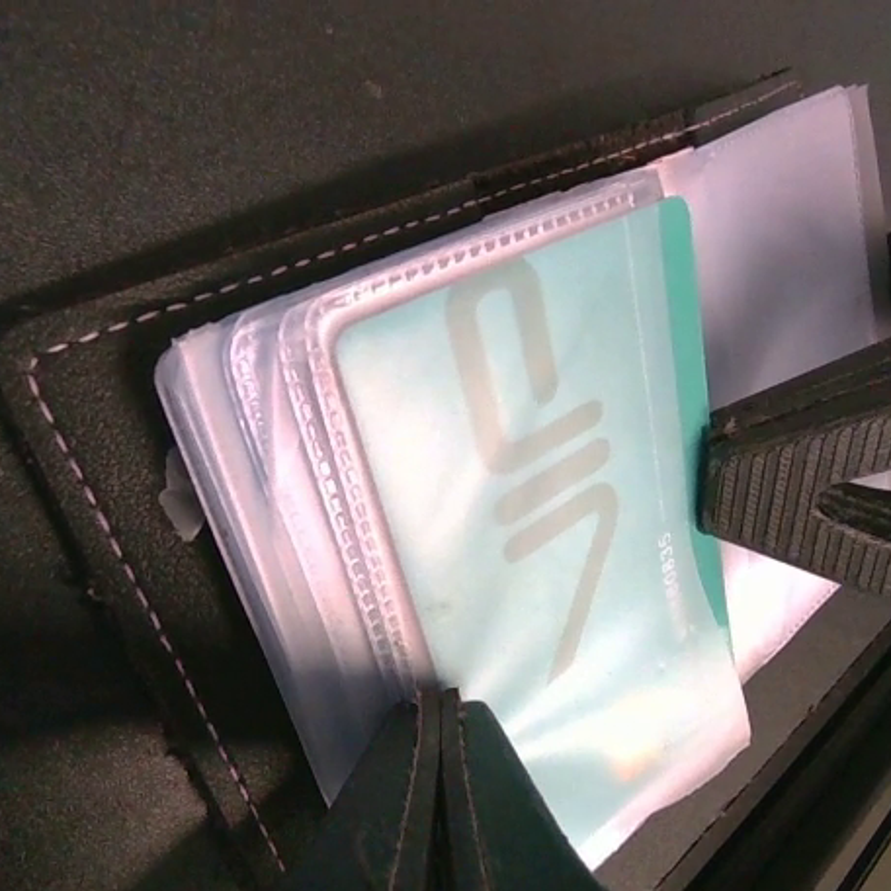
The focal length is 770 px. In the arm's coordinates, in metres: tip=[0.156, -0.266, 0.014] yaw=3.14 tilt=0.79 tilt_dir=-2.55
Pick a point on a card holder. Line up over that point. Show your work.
Card holder: pixel (73, 350)
Spot straight below the gripper: (387, 716)
Offset right in the image ≈ -0.039 m
Offset up in the image ≈ 0.046 m
Image right, in the arm's axes = (cos(yaw), sin(yaw)) = (cos(3.14), sin(3.14)) = (-1.000, 0.002)
Image up, in the arm's axes = (-sin(yaw), cos(yaw)) = (-0.002, -1.000)
Move = offset right × image right + offset up × image up = -0.039 × (-1.000, 0.002) + 0.046 × (-0.002, -1.000) = (0.039, -0.046) m
Goal = tip + move = (0.156, -0.266) + (0.039, -0.046) = (0.195, -0.312) m
Length of the move = √(0.039² + (-0.046)²) = 0.060 m
Lined up before the move (within 0.02 m)? 0.060 ≥ 0.02, so no
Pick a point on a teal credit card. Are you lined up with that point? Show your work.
Teal credit card: pixel (530, 409)
Spot straight below the gripper: (387, 716)
Offset right in the image ≈ 0.011 m
Offset up in the image ≈ 0.041 m
Image right, in the arm's axes = (cos(yaw), sin(yaw)) = (cos(3.14), sin(3.14)) = (-1.000, 0.002)
Image up, in the arm's axes = (-sin(yaw), cos(yaw)) = (-0.002, -1.000)
Move = offset right × image right + offset up × image up = 0.011 × (-1.000, 0.002) + 0.041 × (-0.002, -1.000) = (-0.011, -0.041) m
Goal = tip + move = (0.156, -0.266) + (-0.011, -0.041) = (0.145, -0.307) m
Length of the move = √((-0.011)² + (-0.041)²) = 0.042 m
Lined up (within 0.02 m)? 0.042 ≥ 0.02, so no
